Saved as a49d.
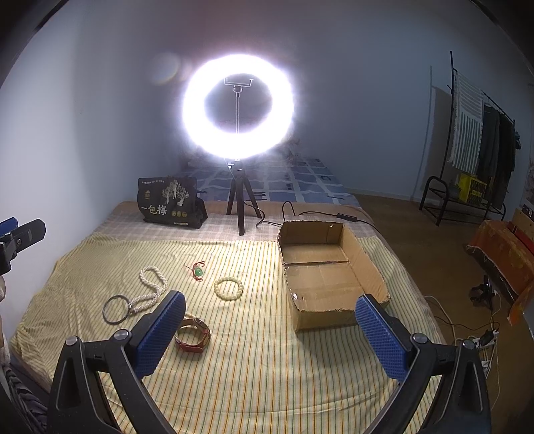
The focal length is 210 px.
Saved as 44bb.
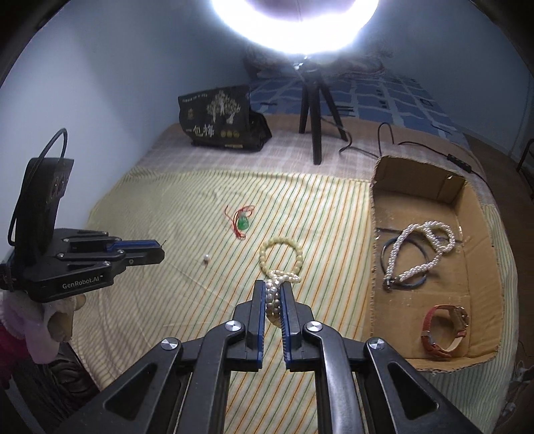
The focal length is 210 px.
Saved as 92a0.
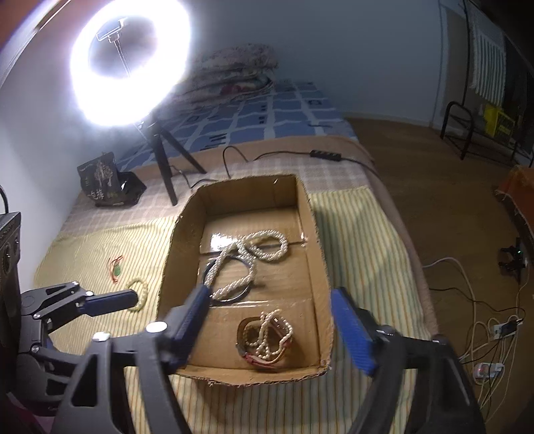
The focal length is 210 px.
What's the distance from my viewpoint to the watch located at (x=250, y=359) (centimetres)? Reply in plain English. Estimated at 17.9 cm.
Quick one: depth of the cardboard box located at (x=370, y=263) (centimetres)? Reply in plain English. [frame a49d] It's about 36.5 cm away.
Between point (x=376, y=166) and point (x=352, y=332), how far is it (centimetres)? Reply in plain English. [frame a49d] My estimate is 188.9 cm.
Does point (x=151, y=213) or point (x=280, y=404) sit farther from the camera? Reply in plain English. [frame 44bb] The farther one is point (x=151, y=213).
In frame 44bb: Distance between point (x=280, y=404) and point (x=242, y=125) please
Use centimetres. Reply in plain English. Straight line: 45.2 cm.
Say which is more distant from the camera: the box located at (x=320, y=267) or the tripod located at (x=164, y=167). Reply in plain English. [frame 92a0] I'd go with the tripod.
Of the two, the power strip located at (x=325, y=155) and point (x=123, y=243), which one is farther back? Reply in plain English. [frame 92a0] It's the power strip located at (x=325, y=155).
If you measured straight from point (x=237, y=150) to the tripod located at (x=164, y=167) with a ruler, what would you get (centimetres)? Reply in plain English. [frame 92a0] About 20.2 cm.
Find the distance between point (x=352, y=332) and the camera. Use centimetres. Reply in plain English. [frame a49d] Approximately 29.7 cm.
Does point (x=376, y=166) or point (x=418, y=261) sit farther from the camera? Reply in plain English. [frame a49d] The farther one is point (x=376, y=166).
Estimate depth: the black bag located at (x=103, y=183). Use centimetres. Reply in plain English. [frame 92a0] Depth: 39.4 cm.
